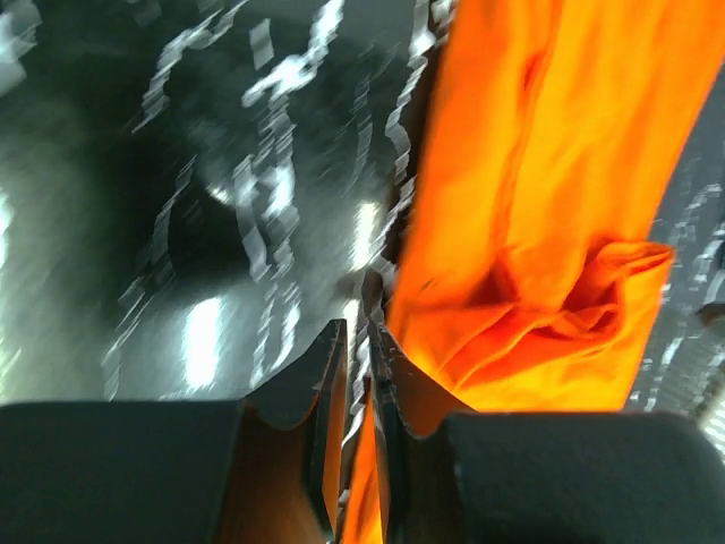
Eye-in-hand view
Tell me the sideways offset of the fabric at <568, 101> relative to the end effector. I need it in millimetres. A rough figure will do.
92 millimetres to the right.
Still short of the fabric at <568, 101> after the jaws advance 50 millimetres straight ahead? Return a boolean.
True
